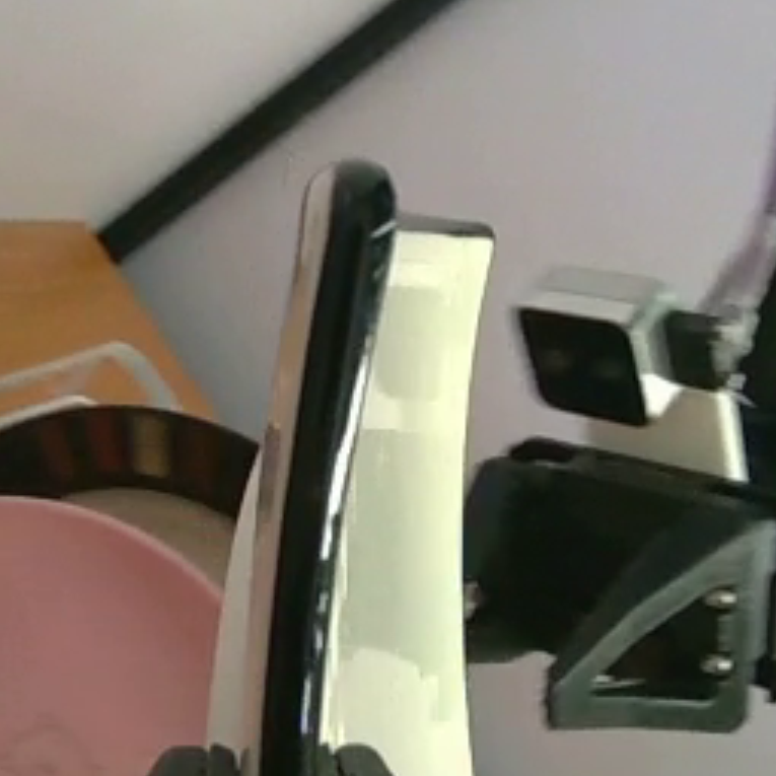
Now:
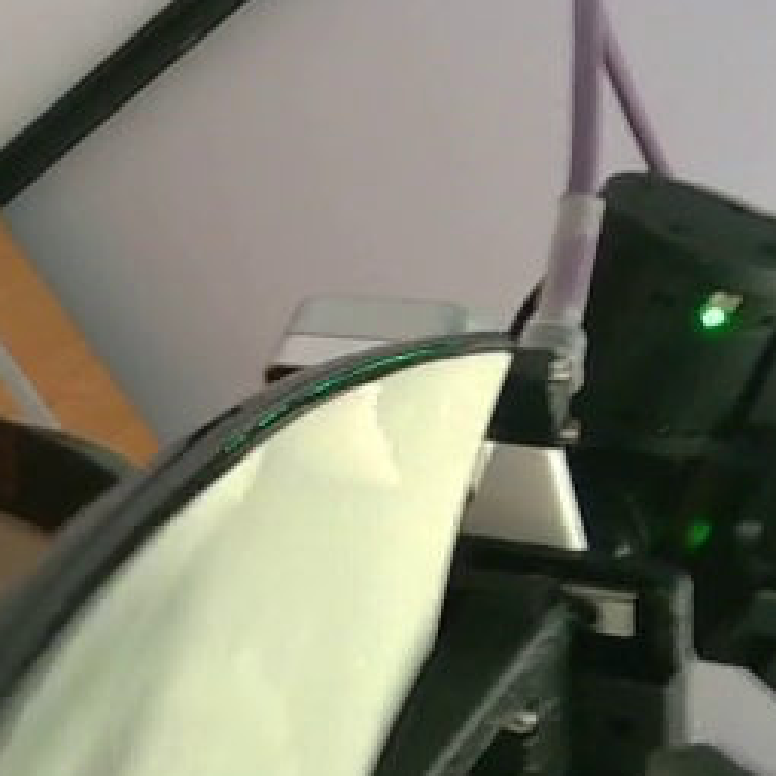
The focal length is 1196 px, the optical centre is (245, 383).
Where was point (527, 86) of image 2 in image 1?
[616, 162]
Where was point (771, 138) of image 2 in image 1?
out of view
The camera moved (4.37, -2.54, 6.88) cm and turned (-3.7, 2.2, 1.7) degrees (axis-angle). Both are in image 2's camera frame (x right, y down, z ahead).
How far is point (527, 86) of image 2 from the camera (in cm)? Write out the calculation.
In image 1: (616, 162)
Lens distortion: small
Without the rotation = (616, 162) rotated by (3.7, -2.2, -1.7) degrees = (563, 74)
Parallax in x = 563 − 527 = 36 px
Pixels from centre = 563 − 245 = 318 px
Depth = (focal length × move right − pixels from centre × move ahead) / parallax = (1196 × 4.37 − 318 × 6.88) / 36 = (5226.52 − 2187.84) / 36 = 3038.68 / 36 = 84.4 cm
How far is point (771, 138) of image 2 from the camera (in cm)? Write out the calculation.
In image 1: out of view, so can't triangulate
Depth ≈ 80.1 cm
